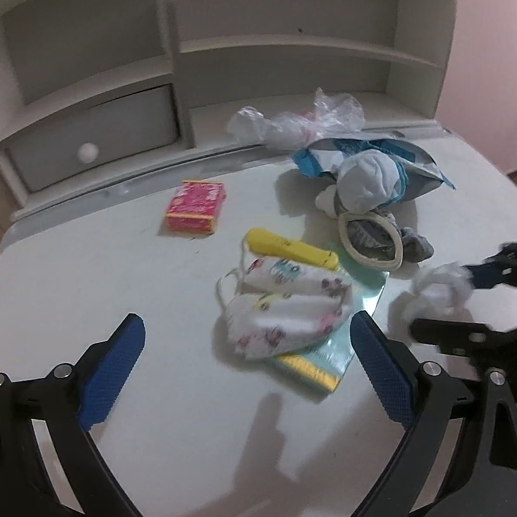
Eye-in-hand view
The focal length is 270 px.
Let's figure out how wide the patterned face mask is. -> 8.0 centimeters.
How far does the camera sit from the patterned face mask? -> 14.7 centimeters.
